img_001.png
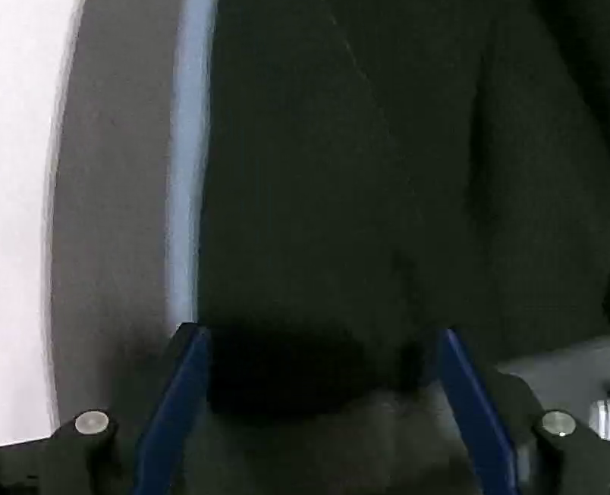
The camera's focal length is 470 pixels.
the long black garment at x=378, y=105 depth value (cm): 17.9
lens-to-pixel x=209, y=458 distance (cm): 14.6
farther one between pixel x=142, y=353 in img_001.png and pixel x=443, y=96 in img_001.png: pixel x=443, y=96 in img_001.png
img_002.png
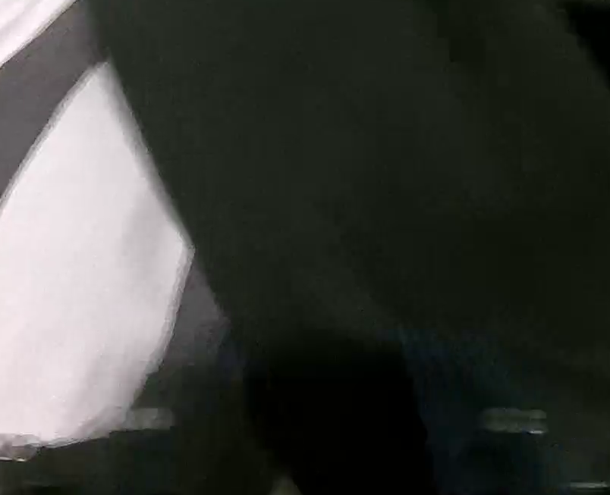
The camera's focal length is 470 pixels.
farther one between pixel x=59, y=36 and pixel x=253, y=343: pixel x=59, y=36
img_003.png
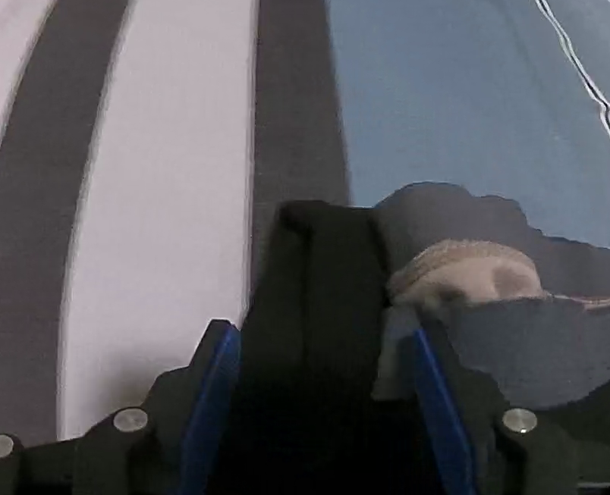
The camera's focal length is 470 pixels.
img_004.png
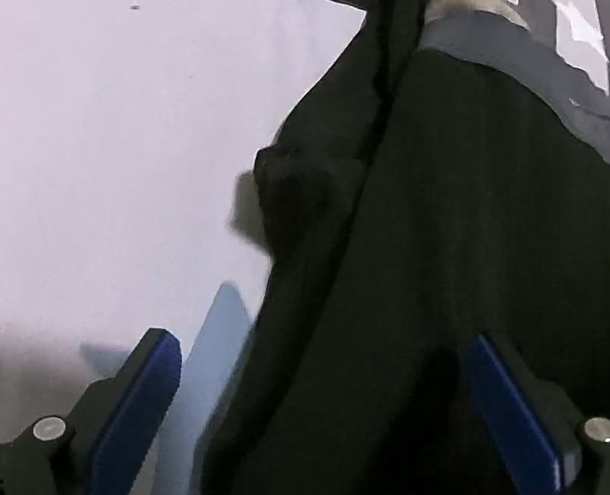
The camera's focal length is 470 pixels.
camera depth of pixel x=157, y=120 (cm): 17.6
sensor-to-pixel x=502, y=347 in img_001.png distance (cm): 18.1
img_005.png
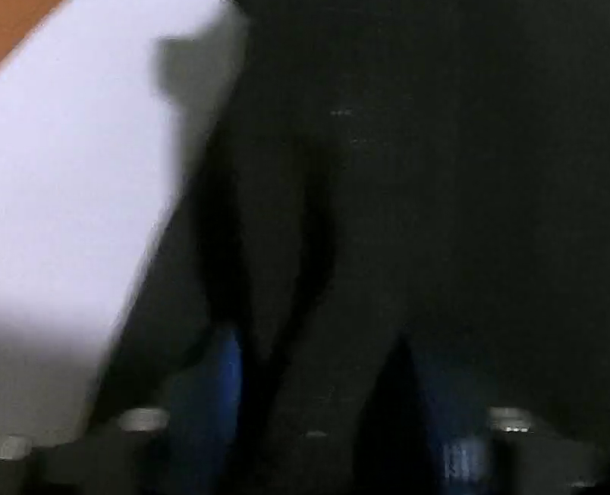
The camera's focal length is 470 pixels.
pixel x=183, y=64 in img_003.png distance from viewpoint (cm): 17.4
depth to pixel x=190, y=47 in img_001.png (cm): 16.8
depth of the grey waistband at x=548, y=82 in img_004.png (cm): 18.0
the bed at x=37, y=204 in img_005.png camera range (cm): 13.0
